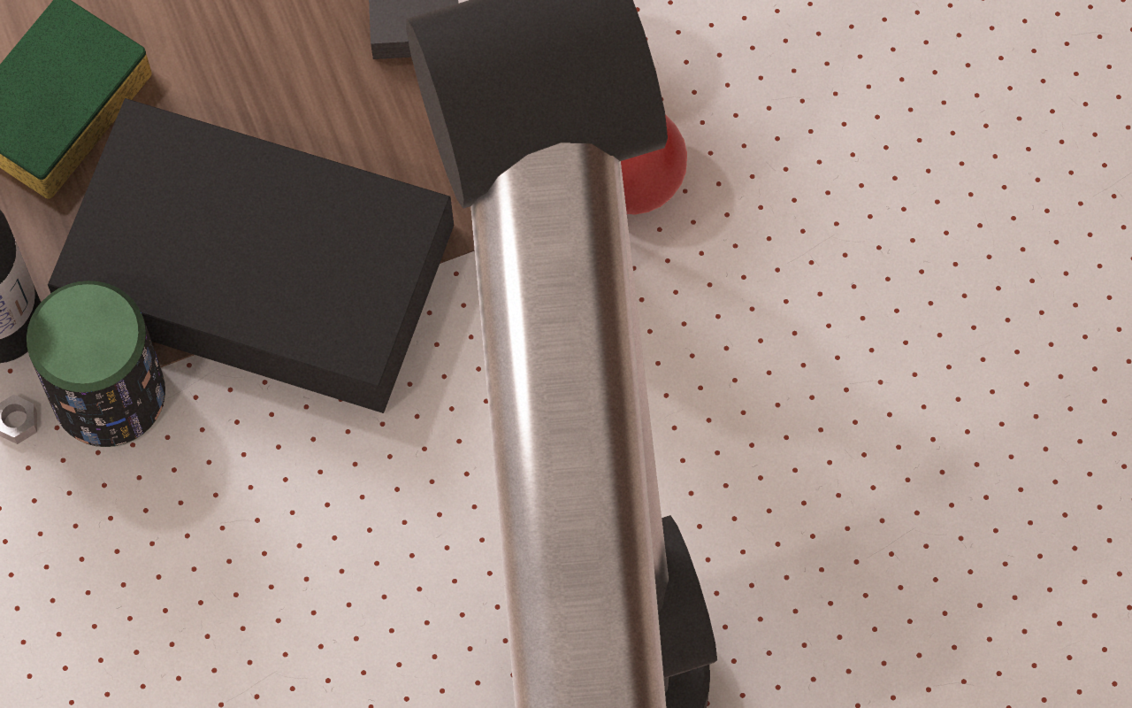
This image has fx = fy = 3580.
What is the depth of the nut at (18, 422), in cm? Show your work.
True size ≈ 3.1 cm
Opposite edges: (18, 396), (18, 443)
Size in the image = 443 - 396 = 47 px
Distance from the camera = focal length * true size / size in the image = 3580 * 3.1 / 47 = 236.1 cm
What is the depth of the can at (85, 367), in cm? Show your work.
True size ≈ 7.3 cm
Opposite edges: (42, 387), (150, 340)
Size in the image = sqrt((150 - 42)^2 + (387 - 340)^2) = 118 px
Distance from the camera = focal length * true size / size in the image = 3580 * 7.3 / 118 = 221.5 cm
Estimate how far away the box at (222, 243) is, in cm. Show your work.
True size ≈ 23.1 cm
Opposite edges: (83, 201), (423, 306)
Size in the image = sqrt((423 - 83)^2 + (306 - 201)^2) = 356 px
Distance from the camera = focal length * true size / size in the image = 3580 * 23.1 / 356 = 232.3 cm
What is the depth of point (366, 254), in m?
2.299
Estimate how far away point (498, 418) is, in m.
1.649
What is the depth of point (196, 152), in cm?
232.6
